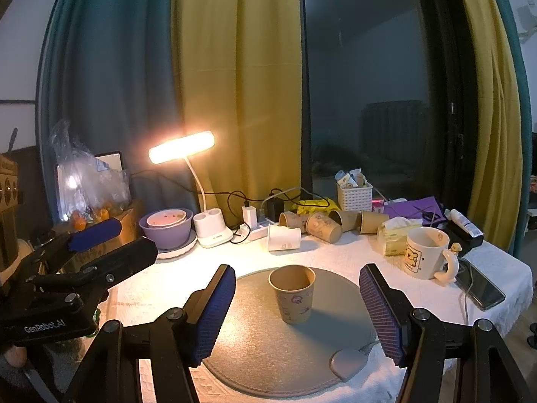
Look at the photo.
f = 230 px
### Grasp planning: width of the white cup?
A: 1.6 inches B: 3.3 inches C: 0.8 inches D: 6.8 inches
B

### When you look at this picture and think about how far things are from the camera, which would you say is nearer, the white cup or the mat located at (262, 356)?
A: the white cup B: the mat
B

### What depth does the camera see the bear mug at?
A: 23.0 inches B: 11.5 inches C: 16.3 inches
C

